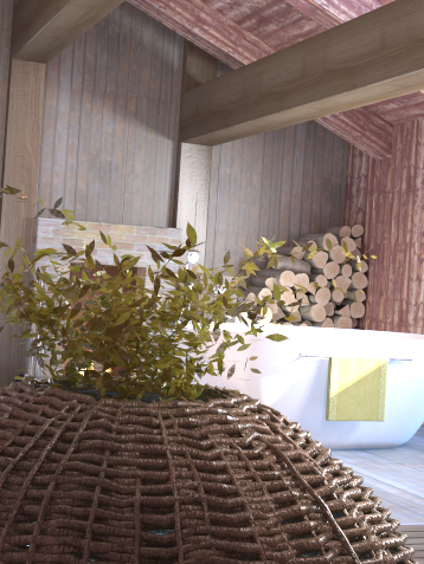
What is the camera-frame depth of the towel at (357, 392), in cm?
574.5
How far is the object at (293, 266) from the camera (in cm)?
821.3
